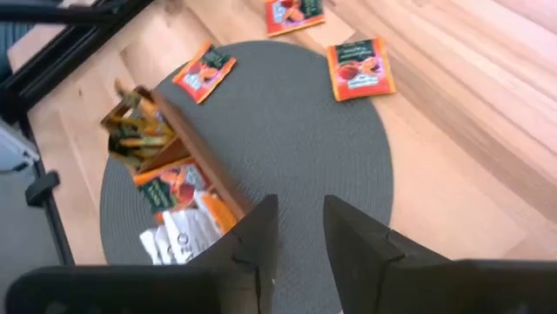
How much is the width of the orange tea sachet at (359, 61)? Use inches. 2.6 in
How far does the orange tea sachet at (359, 61) lie from the point of view of this shot? Use inches. 12.7 in
